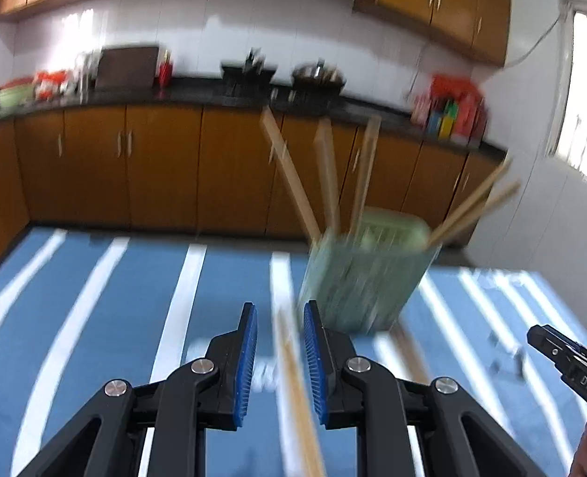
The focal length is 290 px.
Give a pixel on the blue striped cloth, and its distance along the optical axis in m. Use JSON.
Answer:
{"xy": [95, 308], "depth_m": 0.294}

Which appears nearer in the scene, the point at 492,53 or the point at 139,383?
the point at 139,383

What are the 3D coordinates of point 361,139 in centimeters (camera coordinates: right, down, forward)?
(35.2, -50.6, 139.9)

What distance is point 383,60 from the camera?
66.00 inches

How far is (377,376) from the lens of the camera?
0.238ft

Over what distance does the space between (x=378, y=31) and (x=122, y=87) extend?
68.70 inches

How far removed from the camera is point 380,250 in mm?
272

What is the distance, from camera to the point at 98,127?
1.097 m

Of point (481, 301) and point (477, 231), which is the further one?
point (477, 231)

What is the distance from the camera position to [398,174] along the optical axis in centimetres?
153.7

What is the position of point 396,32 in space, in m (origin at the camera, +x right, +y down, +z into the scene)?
(0.746, -1.449, 1.568)

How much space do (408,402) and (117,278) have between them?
15.48 inches

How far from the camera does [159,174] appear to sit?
1301 millimetres

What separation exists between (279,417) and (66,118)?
1.570m

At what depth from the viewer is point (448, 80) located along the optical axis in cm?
169.7

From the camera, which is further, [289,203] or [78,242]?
[289,203]

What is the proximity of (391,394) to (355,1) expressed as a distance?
83.82 inches

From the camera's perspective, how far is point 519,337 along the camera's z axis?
38.6 centimetres
